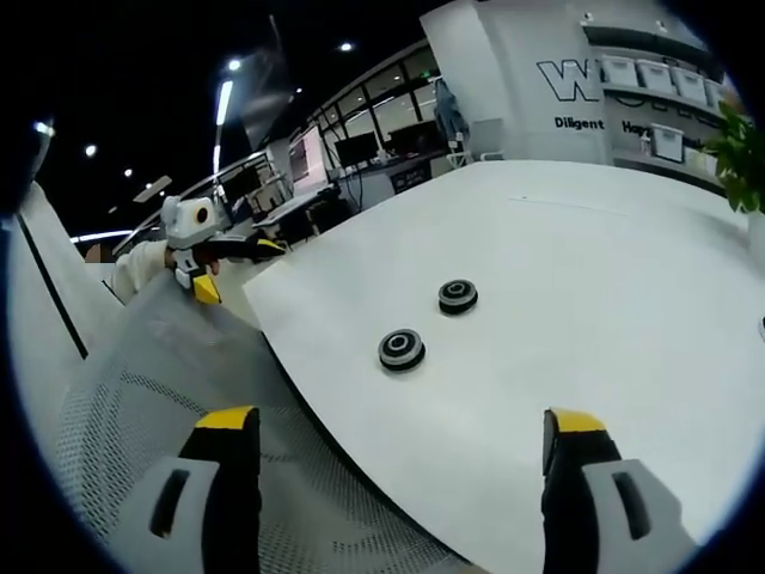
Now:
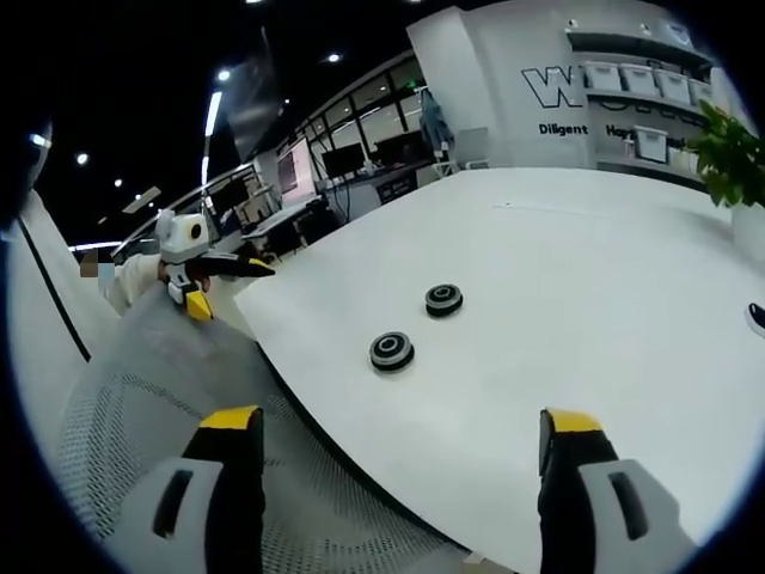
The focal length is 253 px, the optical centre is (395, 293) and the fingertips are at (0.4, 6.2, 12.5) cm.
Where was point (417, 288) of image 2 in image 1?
[431, 283]
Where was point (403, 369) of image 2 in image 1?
[413, 369]
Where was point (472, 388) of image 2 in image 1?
[486, 392]
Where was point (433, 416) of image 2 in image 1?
[443, 421]
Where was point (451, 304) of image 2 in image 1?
[465, 301]
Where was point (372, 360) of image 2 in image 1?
[381, 359]
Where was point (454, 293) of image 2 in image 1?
[469, 290]
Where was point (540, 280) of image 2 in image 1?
[558, 277]
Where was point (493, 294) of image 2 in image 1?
[507, 289]
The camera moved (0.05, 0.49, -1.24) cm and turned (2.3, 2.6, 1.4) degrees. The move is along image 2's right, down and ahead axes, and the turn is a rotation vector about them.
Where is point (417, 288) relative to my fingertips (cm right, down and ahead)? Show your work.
In image 1: (431, 283)
Lens distortion: small
With the camera's turn undone = (431, 283) rotated by (-2.3, -2.6, -1.4) degrees = (419, 292)
Shift in y = 292 − 288 = 4 px, too small to triangulate
Depth by eye ≈ 35.2 cm
Right of the camera = (x − centre x) × depth / focal length = (417 − 395) × 35.2 / 253 = 3.1 cm
Down from the camera = (y − centre y) × depth / focal length = (288 − 293) × 35.2 / 253 = -0.7 cm
From the fingertips = (right, down, depth) − fingertips = (3.1, -0.7, 35.2) − (0.4, 6.2, 12.5) = (2.7, -6.9, 22.7) cm
Would closing now pinch that exact spot? no
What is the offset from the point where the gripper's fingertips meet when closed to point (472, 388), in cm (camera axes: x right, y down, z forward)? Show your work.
In image 1: (486, 392)
Lens distortion: too large to triangulate
Depth by eye ≈ 19.6 cm
Right of the camera ≈ 6.5 cm
Down from the camera ≈ 7.9 cm
From the fingertips = (right, down, depth) − fingertips = (6.5, 7.9, 19.6) − (0.4, 6.2, 12.5) = (6.1, 1.7, 7.1) cm
Would closing now pinch that exact spot? no
